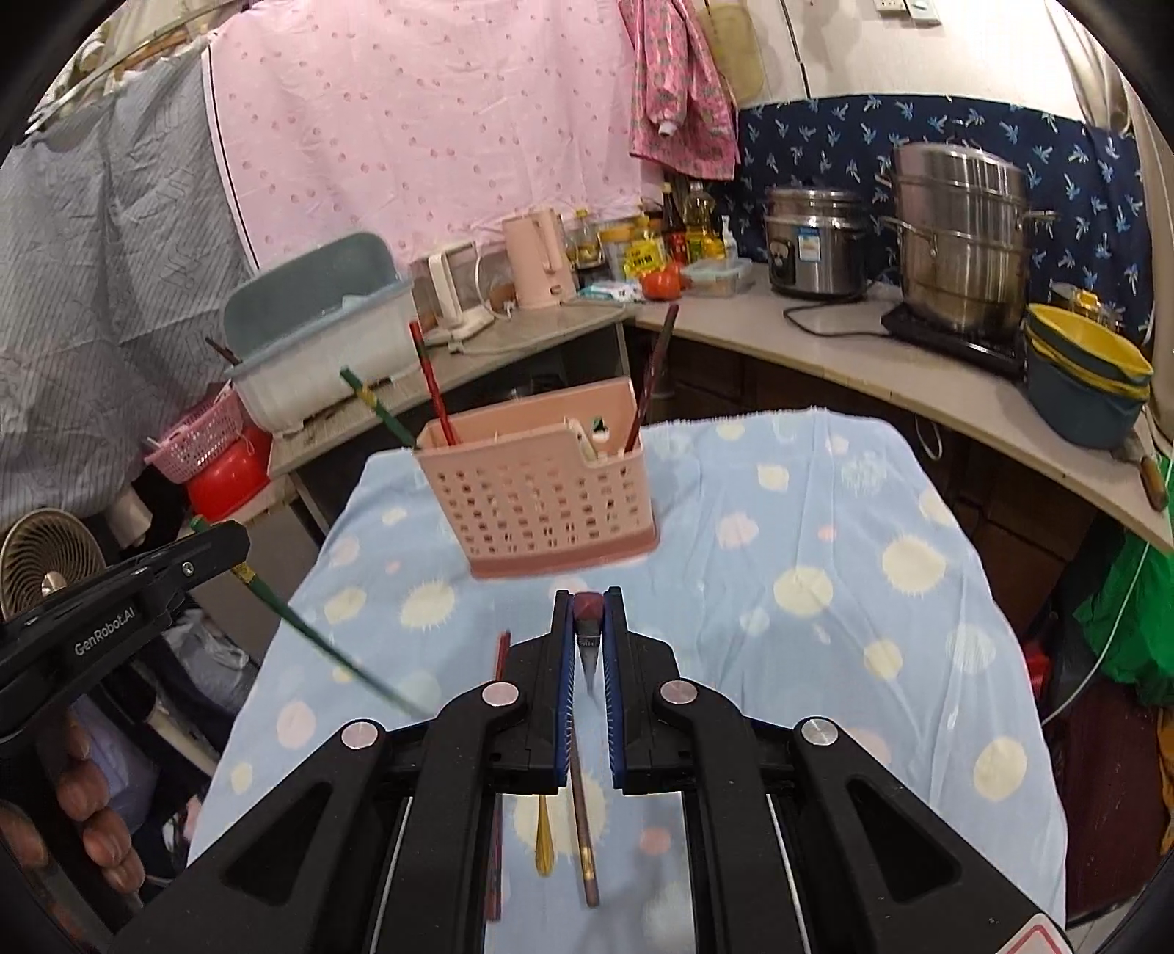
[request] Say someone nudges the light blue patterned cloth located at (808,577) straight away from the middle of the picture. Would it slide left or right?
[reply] right
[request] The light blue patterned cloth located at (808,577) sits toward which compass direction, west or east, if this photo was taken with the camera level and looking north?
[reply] east
